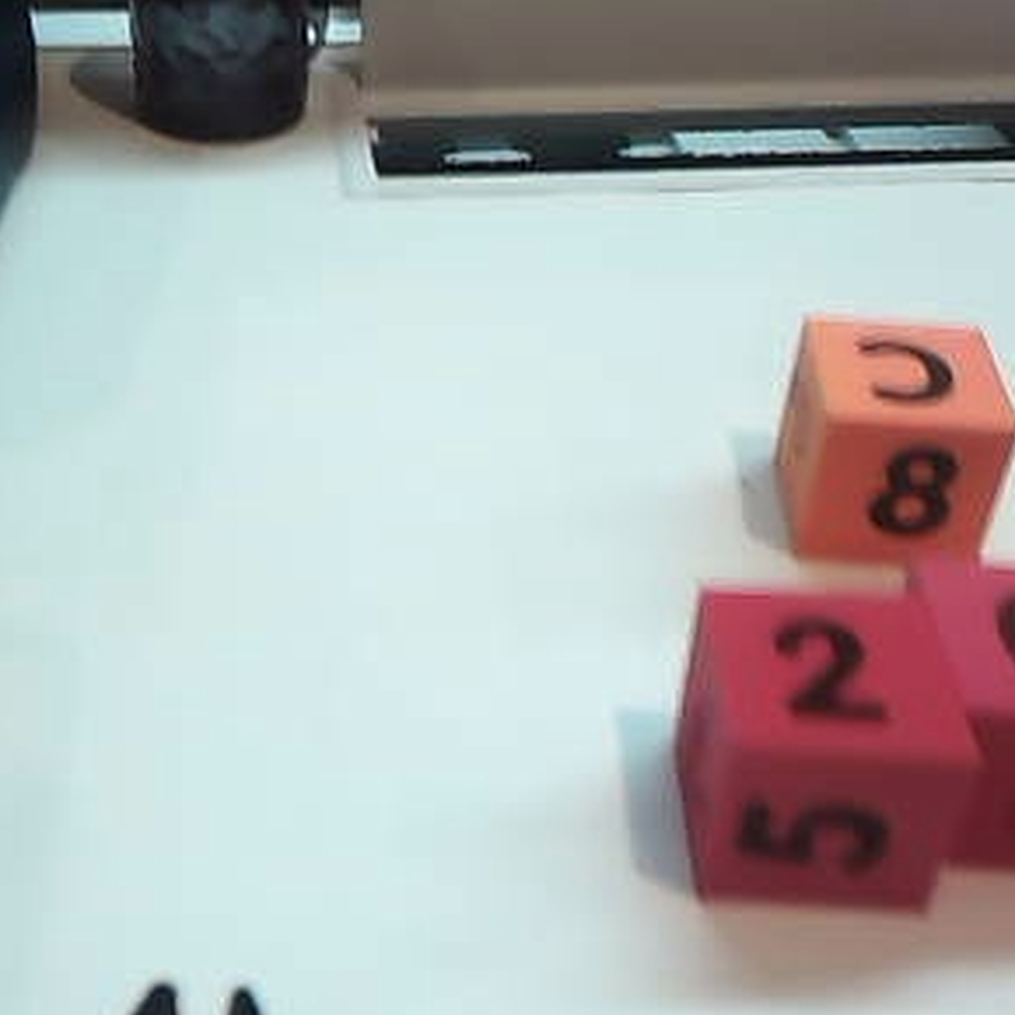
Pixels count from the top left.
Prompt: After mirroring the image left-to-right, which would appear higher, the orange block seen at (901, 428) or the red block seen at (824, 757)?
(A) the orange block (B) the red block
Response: A

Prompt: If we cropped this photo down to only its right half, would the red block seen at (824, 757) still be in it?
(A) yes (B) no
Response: A

